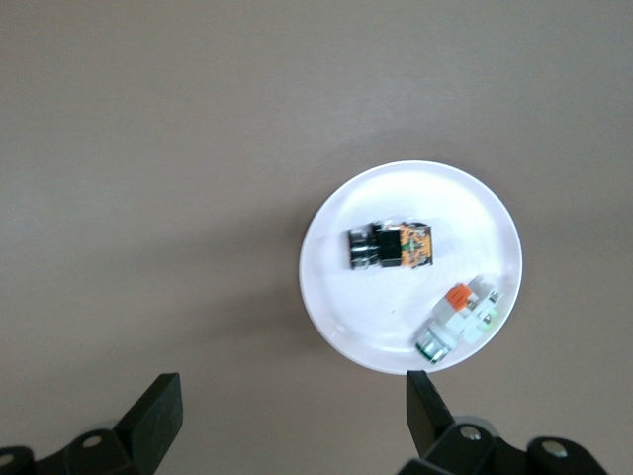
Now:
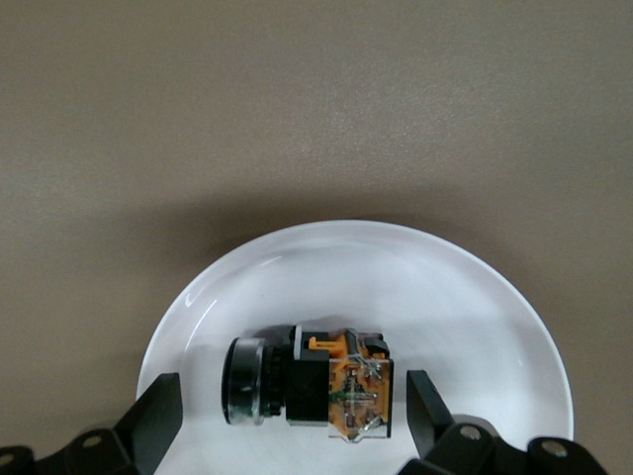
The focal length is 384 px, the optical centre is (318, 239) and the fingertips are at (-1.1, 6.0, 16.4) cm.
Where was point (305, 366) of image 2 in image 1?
[388, 233]
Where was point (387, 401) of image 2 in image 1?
[429, 247]
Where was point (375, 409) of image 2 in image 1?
[423, 252]
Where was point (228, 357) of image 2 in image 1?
[349, 238]
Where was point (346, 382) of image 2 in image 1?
[409, 239]
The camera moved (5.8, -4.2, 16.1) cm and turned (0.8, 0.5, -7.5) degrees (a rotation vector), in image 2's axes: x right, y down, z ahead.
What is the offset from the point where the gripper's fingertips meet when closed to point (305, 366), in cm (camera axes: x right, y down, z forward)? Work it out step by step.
Same point in image 1: (388, 233)
Lens distortion: small
With the camera's turn undone = (388, 233) rotated by (-0.8, -0.5, 7.5) degrees = (384, 247)
Shift in y = 247 - 366 = -119 px
Pixels from centre = 247 - 239 = 8 px
Depth = (focal length · move down - pixels from centre · move ahead) / shift = (384 · (-4.2) - 8 · 16.1) / (-119) = (-1612.8 - 128.8) / (-119) = -1741.6 / (-119) = 14.6 cm
Right of the camera = (x - centre x) · depth / focal length = (305 - 318) · 14.6 / 384 = -0.5 cm
Down from the camera = (y - centre y) · depth / focal length = (366 - 239) · 14.6 / 384 = 4.8 cm
From the fingertips = (right, down, depth) - fingertips = (-0.5, 4.8, 14.6) - (-1.1, 6.0, 16.4) = (0.6, -1.2, -1.8) cm
Between the fingers? maybe
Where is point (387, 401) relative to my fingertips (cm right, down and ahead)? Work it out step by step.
Same point in image 1: (429, 247)
Lens distortion: small
With the camera's turn undone = (429, 247) rotated by (-0.8, -0.5, 7.5) degrees = (423, 267)
Shift in y = 267 - 401 = -134 px
Pixels from centre = 267 - 239 = 28 px
Depth = (focal length · move down - pixels from centre · move ahead) / shift = (384 · (-4.2) - 28 · 16.1) / (-134) = (-1612.8 - 450.8) / (-134) = -2063.6 / (-134) = 15.4 cm
Right of the camera = (x - centre x) · depth / focal length = (387 - 318) · 15.4 / 384 = 2.8 cm
Down from the camera = (y - centre y) · depth / focal length = (401 - 239) · 15.4 / 384 = 6.5 cm
From the fingertips = (right, down, depth) - fingertips = (2.8, 6.5, 15.4) - (-1.1, 6.0, 16.4) = (3.9, 0.5, -1.0) cm
Between the fingers? maybe
